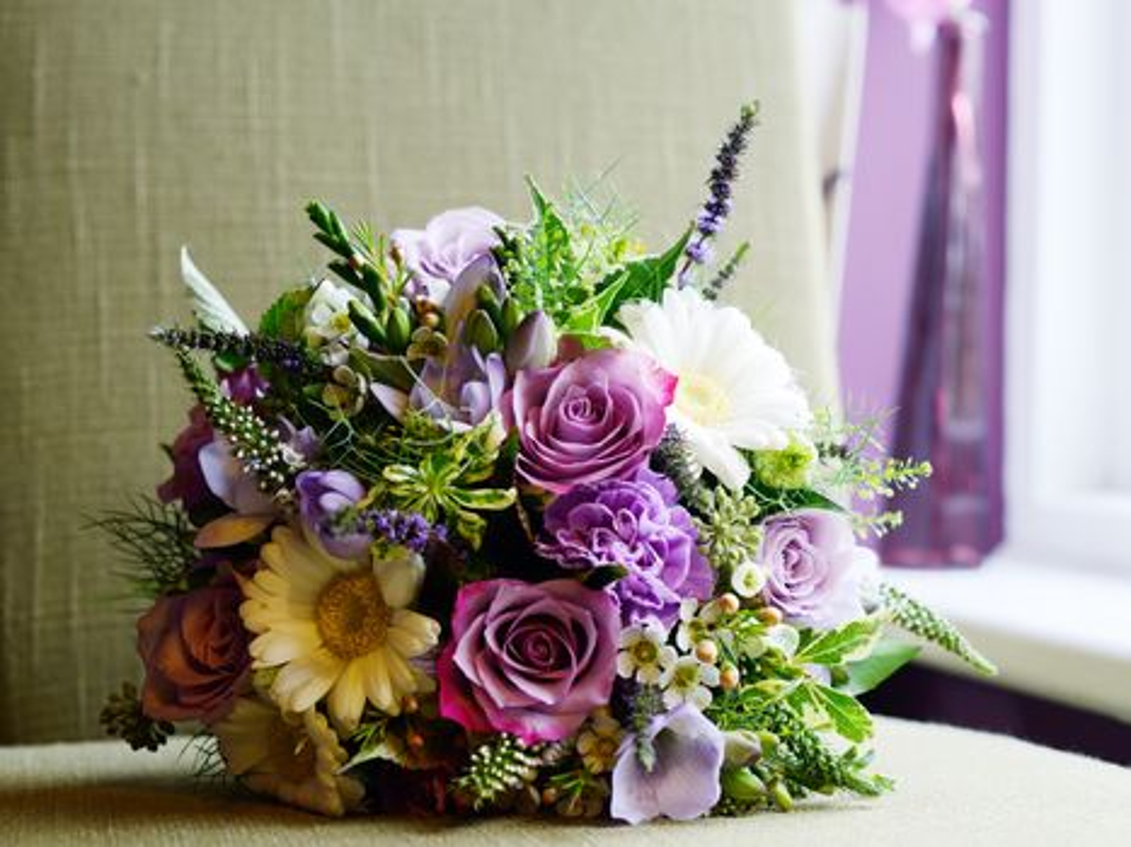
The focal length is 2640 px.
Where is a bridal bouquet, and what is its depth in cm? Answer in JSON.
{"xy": [514, 531], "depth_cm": 99.0}
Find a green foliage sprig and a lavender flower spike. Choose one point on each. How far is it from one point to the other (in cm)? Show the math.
Green foliage sprig: at (240, 429), depth ≈ 96.1 cm
Lavender flower spike: at (718, 194), depth ≈ 102.2 cm
Gap across the image ≈ 19.9 cm
Depth gap = 102.2 − 96.1 = 6.1 cm
Straight-line distance = √(gap across the image² + depth gap²) = √(19.9² + 6.1²) = 20.8 cm
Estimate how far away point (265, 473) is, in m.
0.967
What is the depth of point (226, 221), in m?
1.287
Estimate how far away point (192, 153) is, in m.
1.291
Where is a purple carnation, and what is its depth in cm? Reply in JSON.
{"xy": [630, 543], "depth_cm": 95.9}
